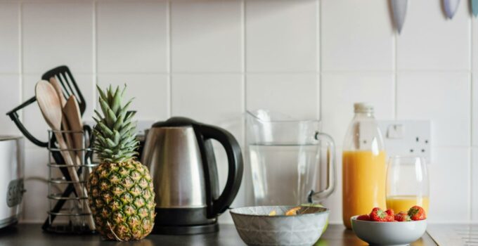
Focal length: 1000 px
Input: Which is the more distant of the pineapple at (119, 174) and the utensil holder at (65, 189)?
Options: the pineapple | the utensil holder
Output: the utensil holder
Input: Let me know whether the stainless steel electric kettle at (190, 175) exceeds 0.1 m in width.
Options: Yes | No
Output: Yes
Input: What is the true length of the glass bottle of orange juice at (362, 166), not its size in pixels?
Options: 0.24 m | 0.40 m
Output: 0.24 m
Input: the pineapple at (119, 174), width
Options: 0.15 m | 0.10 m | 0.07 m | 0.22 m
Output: 0.10 m
